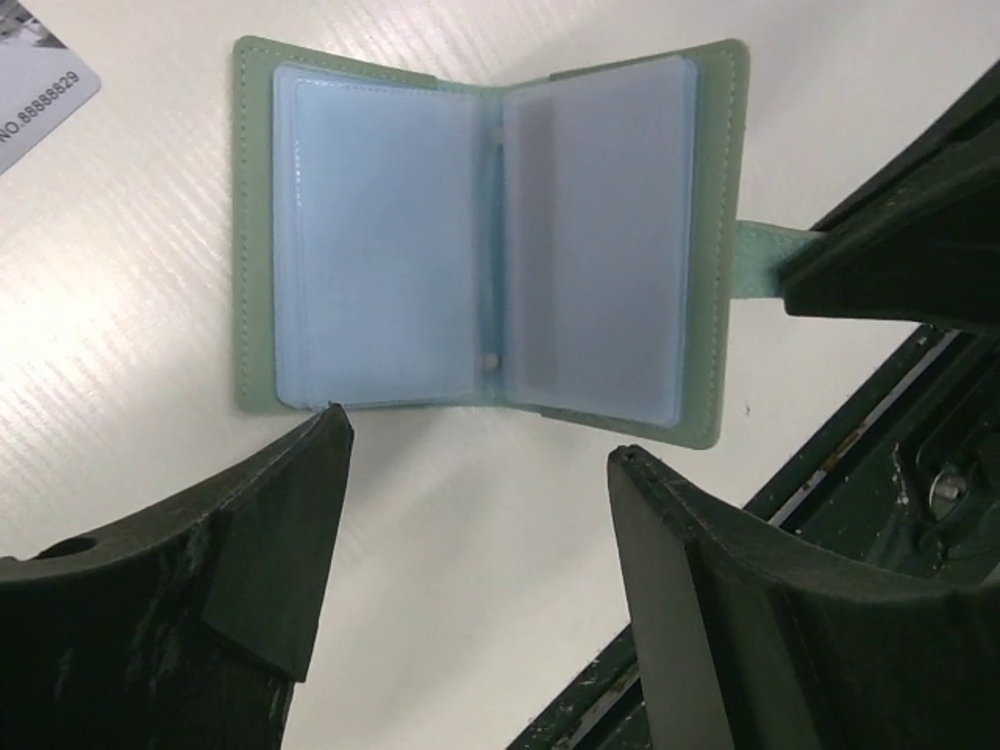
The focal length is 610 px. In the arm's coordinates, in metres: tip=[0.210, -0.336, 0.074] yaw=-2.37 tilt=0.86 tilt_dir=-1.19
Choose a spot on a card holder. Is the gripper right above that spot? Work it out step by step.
Card holder: at (492, 235)
Spot straight below the gripper: (415, 425)
Offset right in the picture: about 0.025 m
Offset up in the picture: about 0.061 m
Picture right, in the arm's axes = (cos(yaw), sin(yaw)) = (cos(-2.37), sin(-2.37)) = (-0.717, -0.697)
Picture up, in the arm's axes = (-sin(yaw), cos(yaw)) = (0.697, -0.717)
Move = offset right * picture right + offset up * picture up = 0.025 * (-0.717, -0.697) + 0.061 * (0.697, -0.717) = (0.025, -0.061) m
Target = tip + move = (0.210, -0.336) + (0.025, -0.061) = (0.235, -0.397) m
Distance to move = sqrt(0.025^2 + (-0.061)^2) = 0.066 m
Lined up (within 0.02 m)? 0.066 >= 0.02, so no
